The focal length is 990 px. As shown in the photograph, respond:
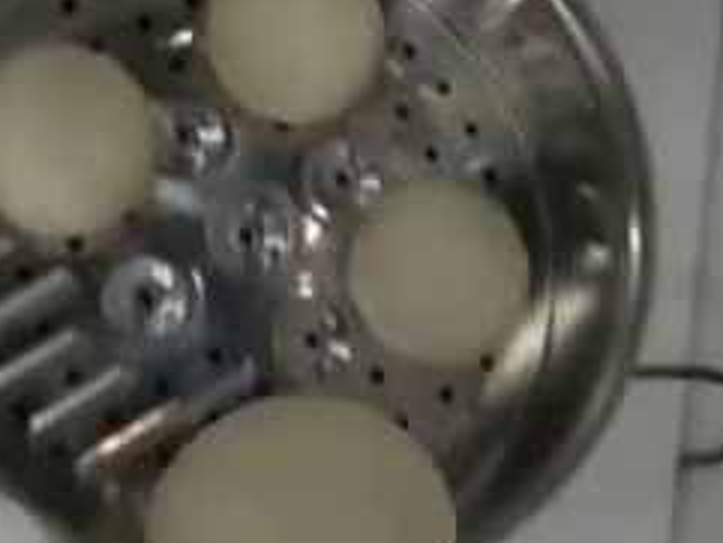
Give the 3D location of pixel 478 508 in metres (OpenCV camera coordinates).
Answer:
(0.043, 0.088, 0.365)

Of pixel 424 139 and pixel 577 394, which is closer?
pixel 577 394

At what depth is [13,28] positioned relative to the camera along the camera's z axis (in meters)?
0.411

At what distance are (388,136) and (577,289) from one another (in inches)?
4.25

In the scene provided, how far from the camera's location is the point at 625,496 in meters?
0.604

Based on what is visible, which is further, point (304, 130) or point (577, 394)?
point (304, 130)

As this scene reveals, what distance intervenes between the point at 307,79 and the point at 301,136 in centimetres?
3.1

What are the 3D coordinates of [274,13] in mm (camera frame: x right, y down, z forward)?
(-36, -104, 407)

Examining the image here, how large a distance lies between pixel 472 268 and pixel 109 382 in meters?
0.154

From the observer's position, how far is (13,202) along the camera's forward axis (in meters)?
0.383

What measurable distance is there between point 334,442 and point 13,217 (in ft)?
0.696

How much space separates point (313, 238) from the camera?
1.418ft

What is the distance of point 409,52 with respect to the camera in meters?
0.455

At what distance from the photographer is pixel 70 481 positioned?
1.200 ft

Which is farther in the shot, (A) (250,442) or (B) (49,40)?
(B) (49,40)

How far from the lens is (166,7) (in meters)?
0.439

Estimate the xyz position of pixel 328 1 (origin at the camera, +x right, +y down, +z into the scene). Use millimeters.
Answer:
(-15, -109, 410)

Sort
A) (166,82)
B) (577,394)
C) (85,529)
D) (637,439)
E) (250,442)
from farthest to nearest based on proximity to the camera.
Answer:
1. (637,439)
2. (166,82)
3. (577,394)
4. (85,529)
5. (250,442)

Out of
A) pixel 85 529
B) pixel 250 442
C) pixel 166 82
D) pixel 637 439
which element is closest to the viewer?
pixel 250 442

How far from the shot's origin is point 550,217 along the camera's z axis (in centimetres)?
42.3

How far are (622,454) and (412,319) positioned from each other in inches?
10.48

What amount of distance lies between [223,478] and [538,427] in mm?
182

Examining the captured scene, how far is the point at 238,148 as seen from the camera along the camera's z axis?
0.432 metres
